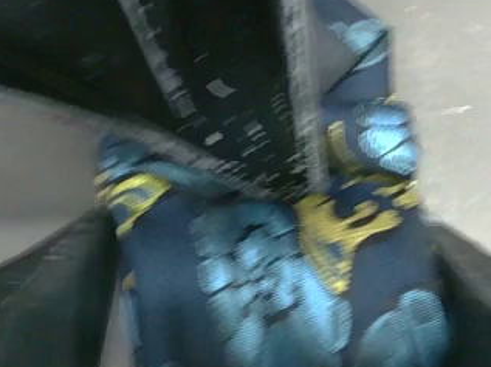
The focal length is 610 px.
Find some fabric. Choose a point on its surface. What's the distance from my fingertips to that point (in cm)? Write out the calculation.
Where the fingertips would meet: pixel (255, 221), depth ≈ 14.9 cm
Fabric: pixel (290, 327), depth ≈ 10.6 cm
Forward = object depth - fingertip depth = 10.6 - 14.9 = -4.3 cm
Right of the fingertips ≈ 0.6 cm
Down from the fingertips ≈ 1.3 cm
Distance = √(forward² + right² + down²) = √((-4.3)² + 0.6² + 1.3²) = 4.5 cm
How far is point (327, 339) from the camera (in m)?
0.105
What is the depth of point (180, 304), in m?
0.110
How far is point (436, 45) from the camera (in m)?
0.168
